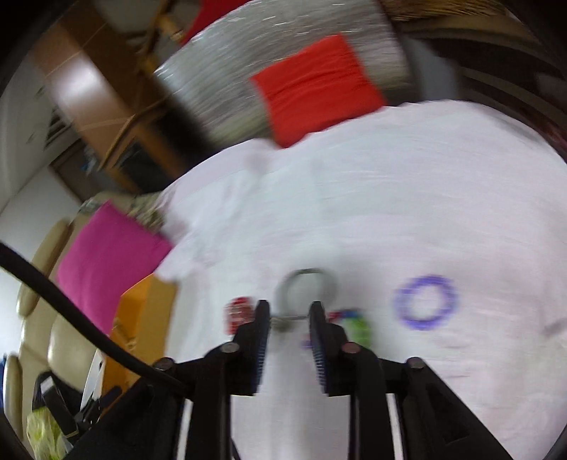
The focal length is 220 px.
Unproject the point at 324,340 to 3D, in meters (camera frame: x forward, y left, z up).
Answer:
(0.082, -0.015, -0.038)

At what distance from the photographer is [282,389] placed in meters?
0.185

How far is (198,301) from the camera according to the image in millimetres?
342

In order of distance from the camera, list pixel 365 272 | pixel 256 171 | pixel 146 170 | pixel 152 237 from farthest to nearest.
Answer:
pixel 146 170
pixel 152 237
pixel 256 171
pixel 365 272

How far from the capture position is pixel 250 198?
18.73 inches

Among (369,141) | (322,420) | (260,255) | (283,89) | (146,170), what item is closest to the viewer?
(322,420)

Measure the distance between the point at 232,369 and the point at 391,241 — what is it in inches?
8.37

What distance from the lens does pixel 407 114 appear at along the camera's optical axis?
1.275ft

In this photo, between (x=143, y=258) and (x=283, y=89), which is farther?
(x=283, y=89)

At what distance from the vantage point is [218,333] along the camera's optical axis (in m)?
0.279

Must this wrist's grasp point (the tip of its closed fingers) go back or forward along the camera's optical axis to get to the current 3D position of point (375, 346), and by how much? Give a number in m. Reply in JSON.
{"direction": "forward", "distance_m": 0.039}

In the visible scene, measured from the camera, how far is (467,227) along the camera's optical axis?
7.07 inches

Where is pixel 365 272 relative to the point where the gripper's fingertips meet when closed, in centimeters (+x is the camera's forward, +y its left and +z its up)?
(8.9, -8.1, 1.1)

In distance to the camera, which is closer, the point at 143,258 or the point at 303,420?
the point at 303,420

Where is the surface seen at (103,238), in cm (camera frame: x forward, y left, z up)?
(50.3, 57.8, 3.3)

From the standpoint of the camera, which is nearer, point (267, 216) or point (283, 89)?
point (267, 216)

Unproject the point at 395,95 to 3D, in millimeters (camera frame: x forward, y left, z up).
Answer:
(647, -446, 632)

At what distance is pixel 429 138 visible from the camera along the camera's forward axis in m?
0.296

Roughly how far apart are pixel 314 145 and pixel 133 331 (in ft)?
2.116

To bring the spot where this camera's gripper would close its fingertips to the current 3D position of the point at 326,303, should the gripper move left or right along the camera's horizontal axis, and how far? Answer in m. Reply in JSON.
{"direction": "right", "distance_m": 0.040}

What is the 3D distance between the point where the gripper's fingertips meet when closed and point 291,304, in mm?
118

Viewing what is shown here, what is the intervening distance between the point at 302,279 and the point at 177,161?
0.892 m

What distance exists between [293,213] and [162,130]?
86.3cm

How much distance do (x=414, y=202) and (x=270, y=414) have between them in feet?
0.961

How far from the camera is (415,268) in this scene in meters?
0.191

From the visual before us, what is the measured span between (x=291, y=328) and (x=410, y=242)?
16.1cm

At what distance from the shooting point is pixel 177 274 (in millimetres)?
437
